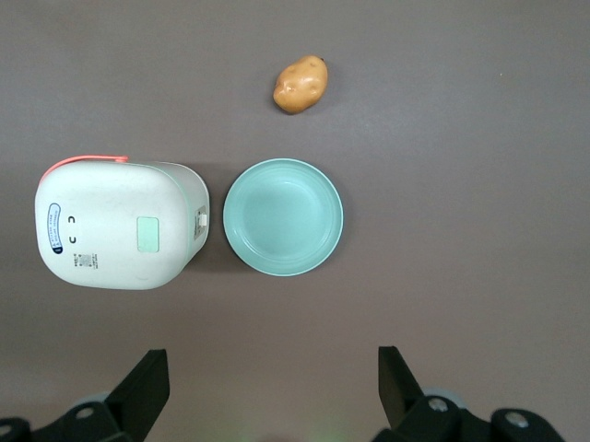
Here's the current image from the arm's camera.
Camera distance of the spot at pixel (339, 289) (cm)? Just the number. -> 63.5
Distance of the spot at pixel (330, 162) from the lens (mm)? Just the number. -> 593
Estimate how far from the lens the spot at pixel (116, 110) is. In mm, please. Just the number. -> 582
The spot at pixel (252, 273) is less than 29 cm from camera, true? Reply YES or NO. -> NO.
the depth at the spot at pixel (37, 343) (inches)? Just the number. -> 26.2
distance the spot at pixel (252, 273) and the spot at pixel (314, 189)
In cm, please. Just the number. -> 18.8
